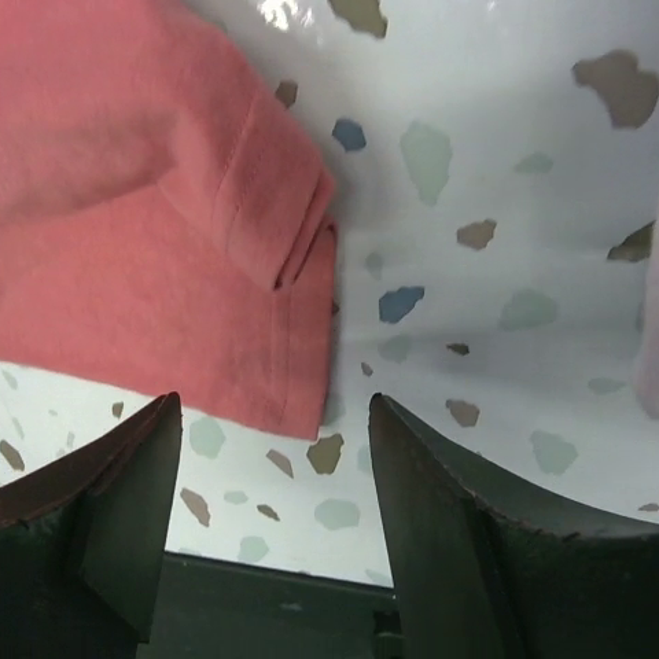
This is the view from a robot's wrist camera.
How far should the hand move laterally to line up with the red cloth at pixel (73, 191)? 64 mm to the left
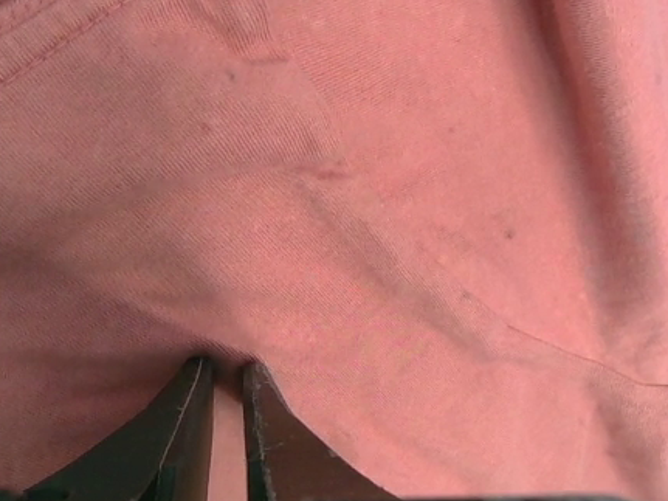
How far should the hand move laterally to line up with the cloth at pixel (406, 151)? 47 mm to the right
